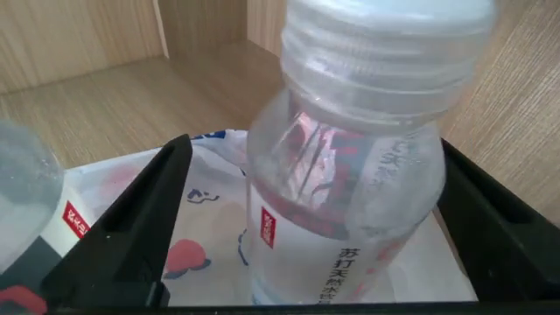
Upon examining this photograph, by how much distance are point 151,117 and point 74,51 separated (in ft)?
0.520

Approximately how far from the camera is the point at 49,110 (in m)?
0.269

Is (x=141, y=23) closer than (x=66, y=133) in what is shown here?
No

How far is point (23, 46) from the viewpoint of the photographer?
11.83 inches

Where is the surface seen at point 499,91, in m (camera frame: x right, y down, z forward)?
(0.172, -0.050, 0.216)

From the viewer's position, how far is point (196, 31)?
0.391 meters

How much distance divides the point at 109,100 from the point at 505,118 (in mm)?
357

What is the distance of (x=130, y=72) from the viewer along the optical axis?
328 mm

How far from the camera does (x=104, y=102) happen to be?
11.13 inches

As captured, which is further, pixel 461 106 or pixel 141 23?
pixel 141 23

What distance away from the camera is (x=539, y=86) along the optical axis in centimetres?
19.6

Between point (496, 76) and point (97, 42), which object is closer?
point (496, 76)

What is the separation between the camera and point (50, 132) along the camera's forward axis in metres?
0.248

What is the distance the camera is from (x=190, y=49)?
0.380m

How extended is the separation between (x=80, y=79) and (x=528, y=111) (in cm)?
42.1

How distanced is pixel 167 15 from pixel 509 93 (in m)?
0.370

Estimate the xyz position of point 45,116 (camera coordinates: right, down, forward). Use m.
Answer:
(-0.216, -0.037, 0.263)
